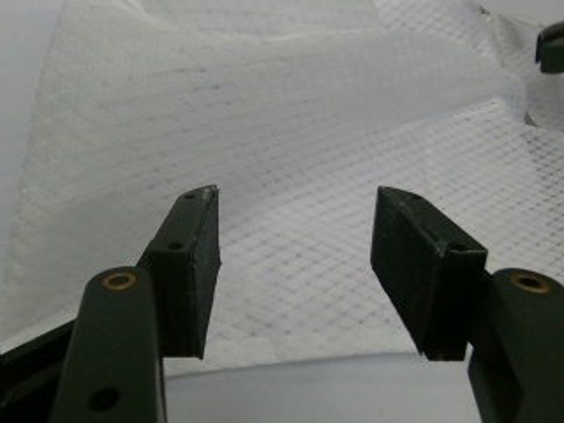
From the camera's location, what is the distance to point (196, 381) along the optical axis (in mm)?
140

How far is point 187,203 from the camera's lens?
9.8 cm

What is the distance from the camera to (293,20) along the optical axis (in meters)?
0.244

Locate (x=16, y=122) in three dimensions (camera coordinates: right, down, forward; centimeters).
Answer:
(-10.9, -3.6, 14.9)

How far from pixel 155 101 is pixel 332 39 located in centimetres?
12.0

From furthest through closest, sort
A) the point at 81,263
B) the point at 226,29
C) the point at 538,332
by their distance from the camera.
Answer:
the point at 226,29, the point at 81,263, the point at 538,332

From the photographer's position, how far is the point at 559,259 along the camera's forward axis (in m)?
0.258

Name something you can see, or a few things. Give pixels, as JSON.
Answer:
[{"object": "mesh", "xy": [282, 133]}]

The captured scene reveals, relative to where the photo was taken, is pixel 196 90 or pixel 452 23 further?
pixel 452 23

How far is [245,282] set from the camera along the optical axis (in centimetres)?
16.4

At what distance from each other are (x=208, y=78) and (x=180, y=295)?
0.148 metres

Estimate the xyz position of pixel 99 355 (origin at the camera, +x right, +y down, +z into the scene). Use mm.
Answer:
(-27, 21, 55)

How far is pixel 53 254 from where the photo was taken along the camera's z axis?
0.449 feet

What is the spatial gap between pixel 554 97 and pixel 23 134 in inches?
15.54

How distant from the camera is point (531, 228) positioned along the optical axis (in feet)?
0.853

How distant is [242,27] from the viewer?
0.225m

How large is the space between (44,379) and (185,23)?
0.650 feet

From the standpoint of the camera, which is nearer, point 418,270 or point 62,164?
point 418,270
